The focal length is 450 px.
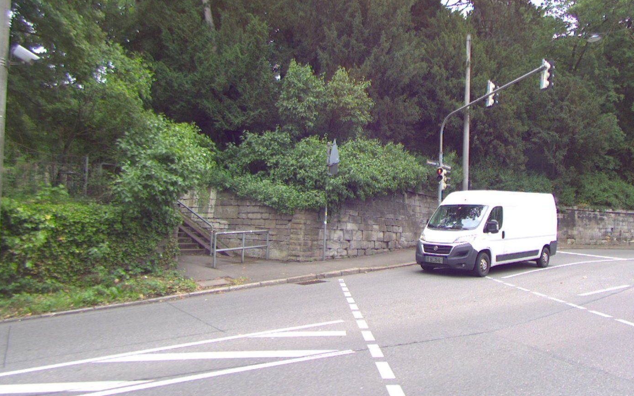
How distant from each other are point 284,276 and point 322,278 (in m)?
0.96

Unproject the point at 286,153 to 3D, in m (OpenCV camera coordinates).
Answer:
(-1.13, -1.58, 16.99)

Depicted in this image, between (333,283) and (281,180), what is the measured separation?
17.2 ft

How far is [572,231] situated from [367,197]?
17179 mm

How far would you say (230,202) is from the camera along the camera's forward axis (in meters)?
15.4

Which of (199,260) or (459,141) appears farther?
(459,141)

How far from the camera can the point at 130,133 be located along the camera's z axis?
12.3 meters

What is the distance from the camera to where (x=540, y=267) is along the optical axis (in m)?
13.6

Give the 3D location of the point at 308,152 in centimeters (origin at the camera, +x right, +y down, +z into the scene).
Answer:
(-28, -145, 1511)

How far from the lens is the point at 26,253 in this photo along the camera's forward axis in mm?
9255

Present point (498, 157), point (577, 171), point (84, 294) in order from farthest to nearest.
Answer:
point (577, 171), point (498, 157), point (84, 294)

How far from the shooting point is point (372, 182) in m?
15.6

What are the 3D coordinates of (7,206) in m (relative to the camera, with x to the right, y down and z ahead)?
(-6.00, 0.18, 9.21)

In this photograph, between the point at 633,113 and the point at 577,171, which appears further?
the point at 633,113

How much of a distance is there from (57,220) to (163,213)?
214 cm

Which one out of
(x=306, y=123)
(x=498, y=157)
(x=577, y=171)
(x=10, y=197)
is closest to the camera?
(x=10, y=197)

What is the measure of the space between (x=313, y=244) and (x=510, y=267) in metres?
6.21

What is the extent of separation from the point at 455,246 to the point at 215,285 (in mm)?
6763

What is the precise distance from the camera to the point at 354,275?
11949 millimetres

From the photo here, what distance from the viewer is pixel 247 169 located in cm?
1615

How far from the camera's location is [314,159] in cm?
1465

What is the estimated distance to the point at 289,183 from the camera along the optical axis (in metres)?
14.4

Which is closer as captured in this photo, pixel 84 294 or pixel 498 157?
pixel 84 294
